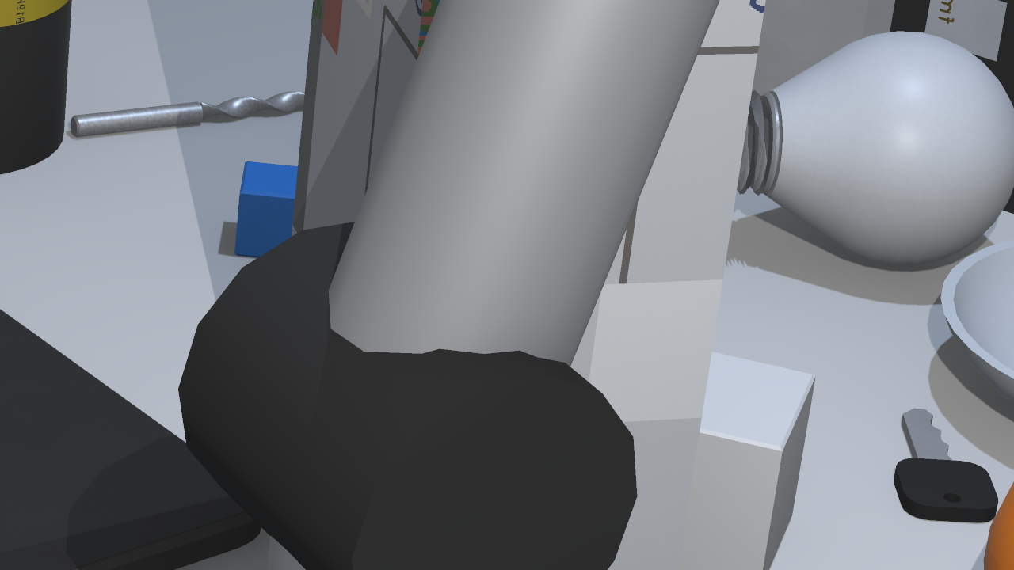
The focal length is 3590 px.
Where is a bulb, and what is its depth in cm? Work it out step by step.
Pixel: (886, 148)
Endpoints: (864, 260), (899, 31)
Size in the image = √((899 − 864)² + (260 − 31)²) = 232 px
True size ≈ 5.7 cm
Depth = focal length × true size ÷ size in the image = 3590 × 5.7 ÷ 232 = 88.2 cm
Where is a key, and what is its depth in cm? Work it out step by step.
Pixel: (940, 477)
Endpoints: (898, 462), (983, 467)
Size in the image = √((983 − 898)² + (467 − 462)²) = 85 px
True size ≈ 1.9 cm
Depth = focal length × true size ÷ size in the image = 3590 × 1.9 ÷ 85 = 80.2 cm
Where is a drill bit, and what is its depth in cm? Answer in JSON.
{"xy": [180, 114], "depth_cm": 92.2}
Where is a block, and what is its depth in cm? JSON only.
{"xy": [264, 207], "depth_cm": 85.7}
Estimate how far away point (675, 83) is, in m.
0.572
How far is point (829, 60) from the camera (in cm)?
88.3
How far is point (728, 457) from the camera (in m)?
0.737
